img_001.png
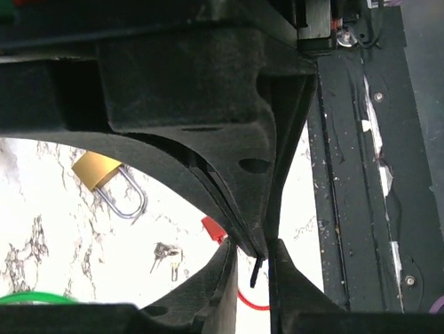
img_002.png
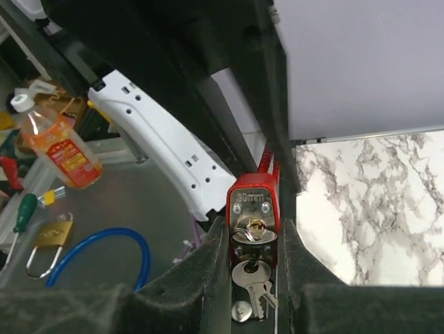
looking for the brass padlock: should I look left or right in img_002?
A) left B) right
A) left
